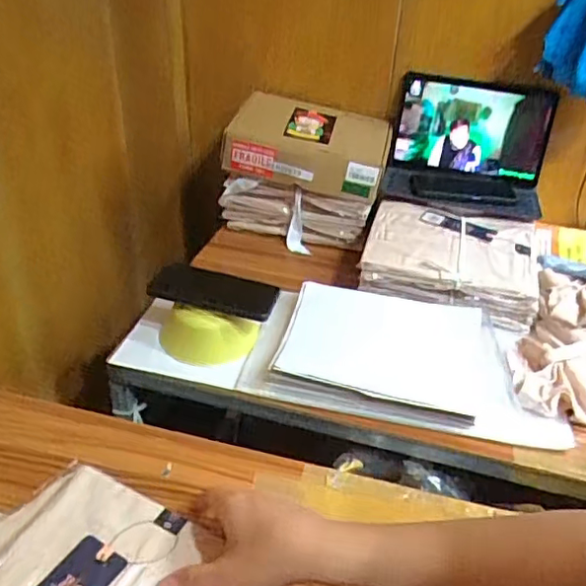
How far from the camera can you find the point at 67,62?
97.8cm

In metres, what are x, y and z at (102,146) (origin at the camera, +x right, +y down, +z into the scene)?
(-0.358, -0.275, 1.108)

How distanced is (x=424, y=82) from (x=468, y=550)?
84.6 centimetres

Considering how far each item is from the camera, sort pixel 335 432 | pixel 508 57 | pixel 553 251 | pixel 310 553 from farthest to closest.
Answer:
pixel 553 251 > pixel 508 57 > pixel 335 432 > pixel 310 553

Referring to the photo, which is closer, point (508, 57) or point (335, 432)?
point (335, 432)

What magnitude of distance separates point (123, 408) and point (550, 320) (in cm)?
61.5

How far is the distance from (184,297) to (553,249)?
0.748 meters

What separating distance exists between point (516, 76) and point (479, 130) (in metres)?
0.140

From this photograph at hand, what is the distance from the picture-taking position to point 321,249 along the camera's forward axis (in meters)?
1.046

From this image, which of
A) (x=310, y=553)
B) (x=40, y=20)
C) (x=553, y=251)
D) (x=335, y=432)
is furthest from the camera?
(x=553, y=251)

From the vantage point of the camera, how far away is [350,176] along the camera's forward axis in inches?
38.31

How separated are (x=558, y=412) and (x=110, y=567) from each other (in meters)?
0.542

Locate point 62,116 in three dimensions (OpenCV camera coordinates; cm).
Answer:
(-40.2, -30.8, 103.1)

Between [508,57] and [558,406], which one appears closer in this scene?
[558,406]

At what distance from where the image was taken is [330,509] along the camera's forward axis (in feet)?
1.996

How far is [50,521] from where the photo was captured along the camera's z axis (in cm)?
52.1

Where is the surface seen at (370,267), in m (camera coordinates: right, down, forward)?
(0.114, -0.037, 0.869)

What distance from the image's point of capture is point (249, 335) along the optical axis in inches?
30.54

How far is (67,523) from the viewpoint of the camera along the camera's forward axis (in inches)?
20.48

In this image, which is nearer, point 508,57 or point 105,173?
point 508,57

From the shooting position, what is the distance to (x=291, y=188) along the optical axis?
1.005 metres

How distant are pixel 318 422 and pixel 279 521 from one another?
0.261m

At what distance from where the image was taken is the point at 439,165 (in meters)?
1.092
